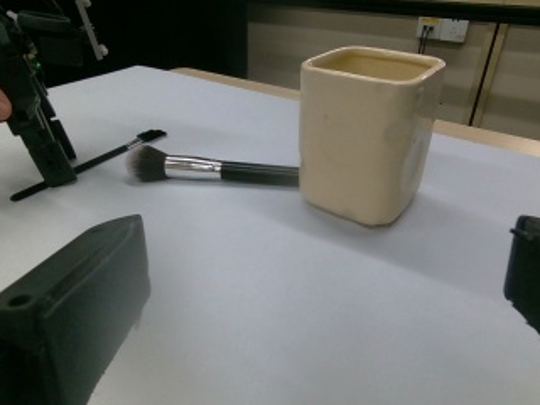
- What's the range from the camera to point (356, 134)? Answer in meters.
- 0.229 meters
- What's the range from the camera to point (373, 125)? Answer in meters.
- 0.220 meters
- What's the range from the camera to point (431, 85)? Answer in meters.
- 0.227 meters
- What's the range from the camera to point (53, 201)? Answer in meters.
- 0.313 meters
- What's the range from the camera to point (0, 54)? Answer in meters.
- 0.269 meters
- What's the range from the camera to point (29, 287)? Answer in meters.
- 0.060 meters
